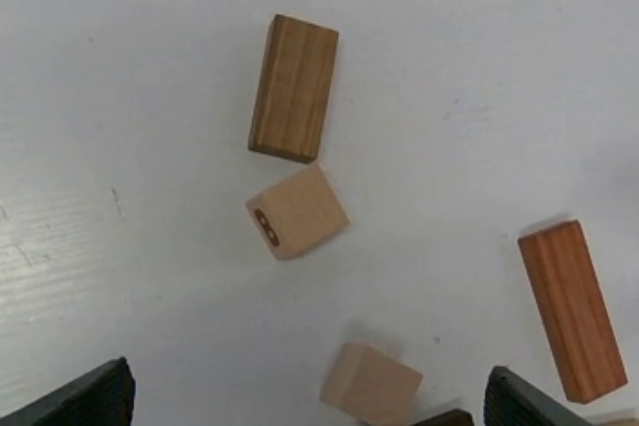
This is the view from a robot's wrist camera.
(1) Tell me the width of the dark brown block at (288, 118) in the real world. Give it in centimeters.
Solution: About 3cm
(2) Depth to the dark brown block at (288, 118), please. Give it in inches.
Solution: About 12in
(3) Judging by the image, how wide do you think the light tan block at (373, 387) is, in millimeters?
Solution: About 38mm
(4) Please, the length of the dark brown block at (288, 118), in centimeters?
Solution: About 6cm
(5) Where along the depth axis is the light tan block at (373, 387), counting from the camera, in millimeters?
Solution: About 304mm
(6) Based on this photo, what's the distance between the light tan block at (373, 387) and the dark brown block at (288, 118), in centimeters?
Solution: About 12cm
